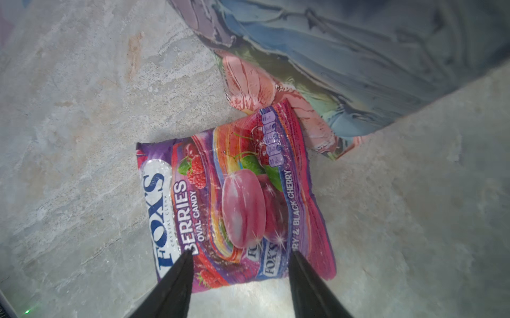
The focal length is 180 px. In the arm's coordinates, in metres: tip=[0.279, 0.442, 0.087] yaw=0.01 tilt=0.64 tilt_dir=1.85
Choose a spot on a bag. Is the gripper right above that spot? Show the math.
Bag: at (231, 204)
Spot straight below the gripper: (248, 242)
Error right in the picture ≈ -0.012 m
Error up in the picture ≈ 0.024 m
Picture right, in the arm's axes = (cos(yaw), sin(yaw)) = (cos(0.01), sin(0.01)) = (1.000, 0.010)
Picture up, in the arm's axes = (-sin(yaw), cos(yaw)) = (-0.010, 1.000)
Move = error right * picture right + error up * picture up = -0.012 * (1.000, 0.010) + 0.024 * (-0.010, 1.000) = (-0.012, 0.024) m
Goal = tip + move = (0.279, 0.442) + (-0.012, 0.024) = (0.267, 0.466) m
Distance to move = sqrt((-0.012)^2 + 0.024^2) = 0.027 m
Lined up (within 0.02 m)? 0.027 >= 0.02, so no
